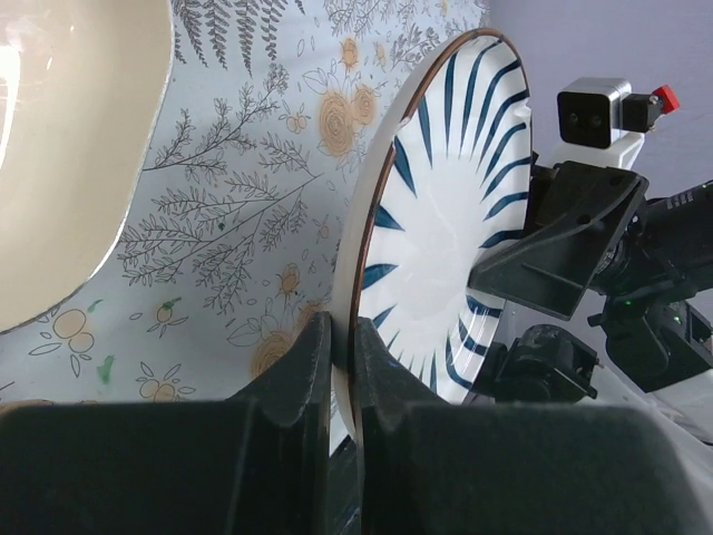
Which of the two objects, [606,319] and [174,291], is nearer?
[174,291]

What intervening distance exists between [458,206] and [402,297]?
0.059 meters

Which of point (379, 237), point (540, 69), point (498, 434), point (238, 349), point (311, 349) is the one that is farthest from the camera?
point (540, 69)

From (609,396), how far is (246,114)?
16.42 inches

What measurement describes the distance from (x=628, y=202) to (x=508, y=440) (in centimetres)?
28.4

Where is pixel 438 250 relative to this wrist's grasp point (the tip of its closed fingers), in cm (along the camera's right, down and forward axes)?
(4.6, -2.8, 6.5)

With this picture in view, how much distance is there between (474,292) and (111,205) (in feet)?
0.659

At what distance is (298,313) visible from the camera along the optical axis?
11.68 inches

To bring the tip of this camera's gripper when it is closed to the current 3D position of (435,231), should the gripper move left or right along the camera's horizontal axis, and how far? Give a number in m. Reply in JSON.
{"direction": "right", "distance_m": 0.043}

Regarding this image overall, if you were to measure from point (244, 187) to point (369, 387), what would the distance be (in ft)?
0.620

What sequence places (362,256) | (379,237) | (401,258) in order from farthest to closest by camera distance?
(401,258), (379,237), (362,256)

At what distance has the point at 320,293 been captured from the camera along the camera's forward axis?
0.315 metres

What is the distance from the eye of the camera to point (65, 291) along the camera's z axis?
13.1 cm

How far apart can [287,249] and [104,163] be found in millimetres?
142

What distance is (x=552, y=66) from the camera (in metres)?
0.571

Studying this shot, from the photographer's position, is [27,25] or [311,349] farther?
[27,25]

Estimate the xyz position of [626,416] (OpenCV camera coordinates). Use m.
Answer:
(0.021, 0.011, 0.033)

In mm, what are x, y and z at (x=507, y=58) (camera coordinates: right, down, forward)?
(72, -96, 195)

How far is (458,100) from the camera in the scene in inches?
7.24

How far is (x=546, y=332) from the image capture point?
1.511ft

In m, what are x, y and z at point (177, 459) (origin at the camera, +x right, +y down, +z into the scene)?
(-0.012, 0.013, 0.031)

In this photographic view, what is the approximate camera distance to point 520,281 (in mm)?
270

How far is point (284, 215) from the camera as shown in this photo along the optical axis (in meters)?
0.278

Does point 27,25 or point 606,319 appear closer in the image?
point 27,25

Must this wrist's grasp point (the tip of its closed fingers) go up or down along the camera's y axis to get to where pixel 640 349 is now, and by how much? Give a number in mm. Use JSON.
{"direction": "down", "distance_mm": 44}

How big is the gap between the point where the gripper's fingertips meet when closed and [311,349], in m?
0.043

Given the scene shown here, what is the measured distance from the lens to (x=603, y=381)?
431 mm
